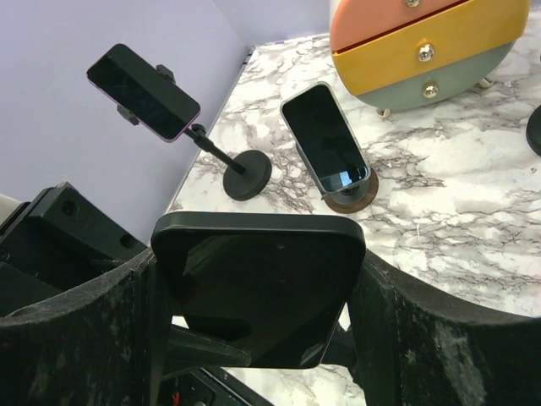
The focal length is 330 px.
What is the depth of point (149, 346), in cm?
10.7
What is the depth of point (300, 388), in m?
0.46
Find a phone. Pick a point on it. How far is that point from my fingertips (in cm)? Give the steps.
Where the fingertips would meet: at (260, 249), depth ≈ 14.9 cm
Phone: at (127, 78), depth ≈ 43.4 cm
Forward = object depth − fingertip depth = 43.4 − 14.9 = 28.5 cm
Right of the fingertips ≈ -18.7 cm
Down from the fingertips ≈ -18.7 cm
Total distance = √(forward² + right² + down²) = √(28.5² + (-18.7)² + (-18.7)²) = 38.9 cm
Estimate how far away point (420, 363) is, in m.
0.07
